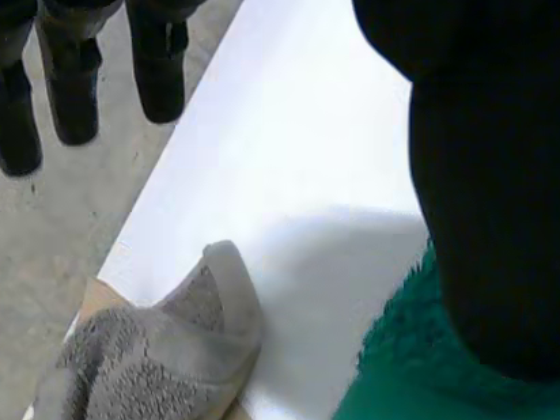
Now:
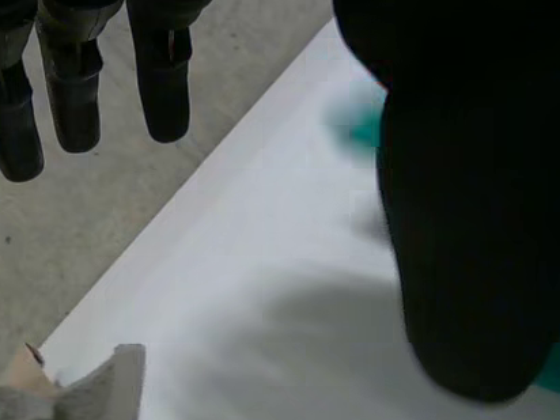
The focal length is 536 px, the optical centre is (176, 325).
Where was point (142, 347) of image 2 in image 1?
[231, 242]
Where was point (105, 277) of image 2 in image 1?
[139, 204]
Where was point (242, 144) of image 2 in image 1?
[257, 26]
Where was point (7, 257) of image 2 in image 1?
[37, 206]
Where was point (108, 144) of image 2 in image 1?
[111, 64]
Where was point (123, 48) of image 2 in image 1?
out of view
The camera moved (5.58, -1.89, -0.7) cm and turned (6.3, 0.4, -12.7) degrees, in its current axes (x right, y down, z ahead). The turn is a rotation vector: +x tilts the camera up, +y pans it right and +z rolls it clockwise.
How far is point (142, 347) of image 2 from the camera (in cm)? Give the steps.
In image 1: (231, 242)
Lens distortion: small
Without the rotation = (231, 242) rotated by (-6.3, -0.4, 12.7) degrees = (237, 315)
Parallax in x = 237 - 142 = 95 px
Pixels from centre = 237 - 176 = 61 px
Depth = (focal length * move right - pixels from centre * move ahead) / parallax = (536 * 5.58 - 61 * (-0.7)) / 95 = (2990.88 - (-42.7)) / 95 = 3033.58 / 95 = 31.9 cm
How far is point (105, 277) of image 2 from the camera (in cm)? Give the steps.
In image 1: (139, 204)
Lens distortion: small
Without the rotation = (139, 204) rotated by (-6.3, -0.4, 12.7) degrees = (157, 259)
Parallax in x = 157 - 105 = 52 px
Pixels from centre = 157 - 176 = -19 px
Depth = (focal length * move right - pixels from centre * move ahead) / parallax = (536 * 5.58 - (-19) * (-0.7)) / 52 = (2990.88 - 13.3) / 52 = 2977.58 / 52 = 57.3 cm
